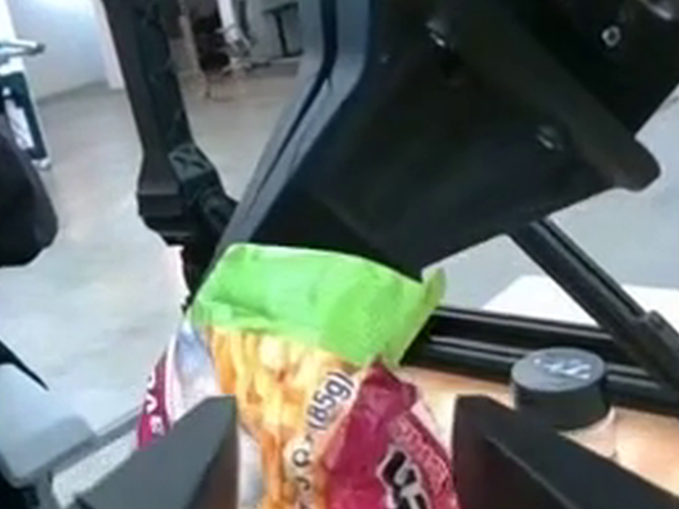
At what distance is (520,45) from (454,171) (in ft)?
0.09

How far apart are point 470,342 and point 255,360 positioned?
597mm

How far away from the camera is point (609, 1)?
0.419ft

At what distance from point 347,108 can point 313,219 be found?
20mm

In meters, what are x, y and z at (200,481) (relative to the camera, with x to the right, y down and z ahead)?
(-0.013, 0.021, 0.077)

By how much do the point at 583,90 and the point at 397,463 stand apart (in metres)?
0.06

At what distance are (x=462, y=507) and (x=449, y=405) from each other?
54.5 cm

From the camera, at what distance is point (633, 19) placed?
5.08 inches

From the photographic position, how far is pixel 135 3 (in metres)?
0.75

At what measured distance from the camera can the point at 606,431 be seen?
1.349ft

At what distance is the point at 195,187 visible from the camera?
811mm

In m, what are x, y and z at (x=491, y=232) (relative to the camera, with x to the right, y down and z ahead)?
(0.026, -0.004, 0.151)

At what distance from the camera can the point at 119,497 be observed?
0.240 feet

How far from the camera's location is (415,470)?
11.4 centimetres

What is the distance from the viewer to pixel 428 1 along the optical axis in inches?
4.84

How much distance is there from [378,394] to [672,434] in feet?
1.62

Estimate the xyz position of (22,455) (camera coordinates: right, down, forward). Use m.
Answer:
(-0.322, 0.203, 0.825)

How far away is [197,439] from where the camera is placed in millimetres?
88
